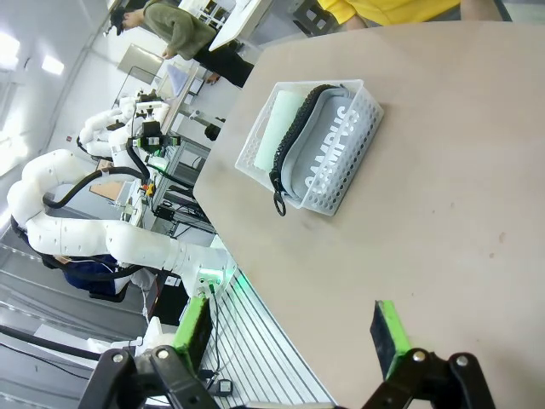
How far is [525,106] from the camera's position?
26.0 centimetres

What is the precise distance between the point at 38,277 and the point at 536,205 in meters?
4.110

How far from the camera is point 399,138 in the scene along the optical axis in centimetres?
41.7

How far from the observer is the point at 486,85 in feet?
1.022

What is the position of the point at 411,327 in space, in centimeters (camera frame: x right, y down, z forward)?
(16.0, 13.4, 31.4)

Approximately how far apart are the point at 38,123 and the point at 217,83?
2701 millimetres

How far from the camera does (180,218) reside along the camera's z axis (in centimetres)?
242.9

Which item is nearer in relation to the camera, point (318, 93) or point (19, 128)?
point (318, 93)

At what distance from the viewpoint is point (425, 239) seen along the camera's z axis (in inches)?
13.29

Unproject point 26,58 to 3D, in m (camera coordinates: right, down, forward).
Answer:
(-2.404, -1.496, 2.017)

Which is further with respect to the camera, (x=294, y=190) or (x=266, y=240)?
(x=266, y=240)

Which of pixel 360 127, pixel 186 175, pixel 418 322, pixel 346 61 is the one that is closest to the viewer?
pixel 418 322

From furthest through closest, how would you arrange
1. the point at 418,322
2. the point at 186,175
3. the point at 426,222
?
the point at 186,175 → the point at 426,222 → the point at 418,322

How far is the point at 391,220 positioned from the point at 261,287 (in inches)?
11.31

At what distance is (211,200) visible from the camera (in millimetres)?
915

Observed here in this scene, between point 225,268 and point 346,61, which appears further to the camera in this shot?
point 225,268

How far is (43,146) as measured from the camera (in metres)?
3.497

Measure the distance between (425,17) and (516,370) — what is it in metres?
0.640

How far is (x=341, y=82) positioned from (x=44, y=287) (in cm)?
378.0

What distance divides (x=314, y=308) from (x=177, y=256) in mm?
593

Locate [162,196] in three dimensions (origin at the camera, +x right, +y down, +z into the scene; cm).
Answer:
(-80.9, -11.2, 215.1)

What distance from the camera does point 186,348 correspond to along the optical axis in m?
0.100

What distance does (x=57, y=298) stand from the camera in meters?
2.821
